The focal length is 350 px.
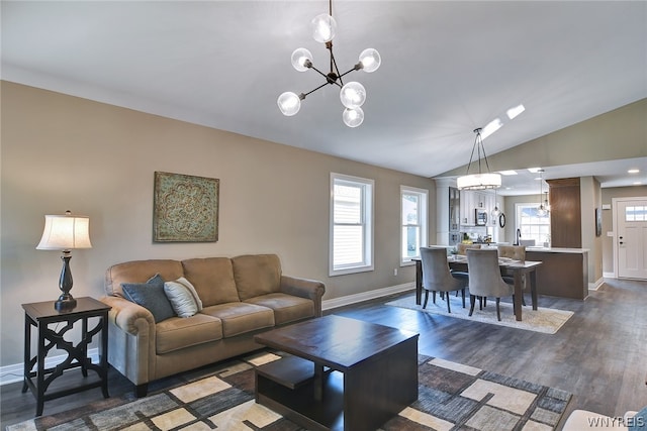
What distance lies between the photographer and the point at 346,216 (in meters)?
5.90

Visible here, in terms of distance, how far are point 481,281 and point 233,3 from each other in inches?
175

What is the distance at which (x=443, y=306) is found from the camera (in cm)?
563

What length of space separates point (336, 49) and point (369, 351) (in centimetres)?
252

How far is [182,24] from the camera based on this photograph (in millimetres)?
2551

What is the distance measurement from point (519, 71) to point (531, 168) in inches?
128

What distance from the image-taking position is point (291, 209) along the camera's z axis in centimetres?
492

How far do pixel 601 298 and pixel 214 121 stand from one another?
7.16 metres

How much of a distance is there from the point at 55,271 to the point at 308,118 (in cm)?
301

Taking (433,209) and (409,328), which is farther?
(433,209)

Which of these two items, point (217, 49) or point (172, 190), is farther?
point (172, 190)

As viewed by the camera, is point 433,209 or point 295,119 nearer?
point 295,119

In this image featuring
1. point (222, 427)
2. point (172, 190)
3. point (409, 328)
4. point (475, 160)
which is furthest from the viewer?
point (475, 160)

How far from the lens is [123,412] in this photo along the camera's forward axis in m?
2.36

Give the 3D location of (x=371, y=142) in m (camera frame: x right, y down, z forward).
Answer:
(0.73, -1.11, 5.35)

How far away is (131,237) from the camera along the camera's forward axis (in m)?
3.41

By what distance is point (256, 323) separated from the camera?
3.25m

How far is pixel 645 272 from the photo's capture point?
8602mm

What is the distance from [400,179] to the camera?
698cm

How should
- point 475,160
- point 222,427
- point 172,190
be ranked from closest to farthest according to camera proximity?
1. point 222,427
2. point 172,190
3. point 475,160

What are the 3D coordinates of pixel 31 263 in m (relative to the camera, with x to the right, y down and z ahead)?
(-2.40, 0.40, 2.88)

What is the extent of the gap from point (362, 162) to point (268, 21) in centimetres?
359

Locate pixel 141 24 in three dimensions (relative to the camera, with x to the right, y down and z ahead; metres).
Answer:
(-1.30, -1.36, 2.49)
